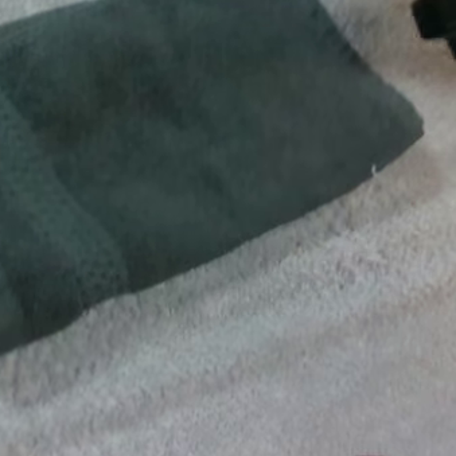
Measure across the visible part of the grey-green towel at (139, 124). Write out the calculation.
Actual span ~ 12.9 cm
Endpoints: (84, 3), (203, 263)
Span in pixels = sqrt((203 - 84)**2 + (263 - 3)**2) = 286 px
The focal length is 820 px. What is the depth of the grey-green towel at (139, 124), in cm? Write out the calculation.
Depth = focal length * actual span / span in pixels = 820 * 12.9 / 286 = 37.0 cm
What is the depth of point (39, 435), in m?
0.294
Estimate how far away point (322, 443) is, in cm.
34.9
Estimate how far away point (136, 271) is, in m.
0.333
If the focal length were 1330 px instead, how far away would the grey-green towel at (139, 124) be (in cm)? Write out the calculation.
Depth = focal length * actual span / span in pixels = 1330 * 12.9 / 286 = 60.0 cm
